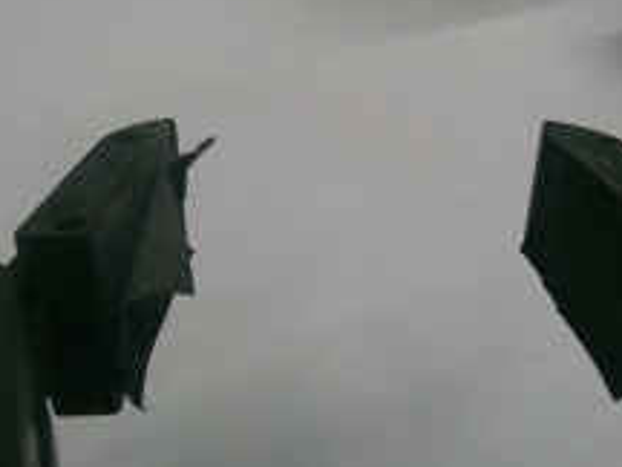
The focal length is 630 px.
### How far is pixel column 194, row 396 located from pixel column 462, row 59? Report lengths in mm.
189 mm

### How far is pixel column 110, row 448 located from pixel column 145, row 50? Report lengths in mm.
171 mm

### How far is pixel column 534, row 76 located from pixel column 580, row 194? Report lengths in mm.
187 mm

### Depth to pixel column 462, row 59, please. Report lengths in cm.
26.9 cm

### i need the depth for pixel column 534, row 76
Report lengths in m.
0.263 m

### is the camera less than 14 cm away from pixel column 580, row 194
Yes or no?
yes

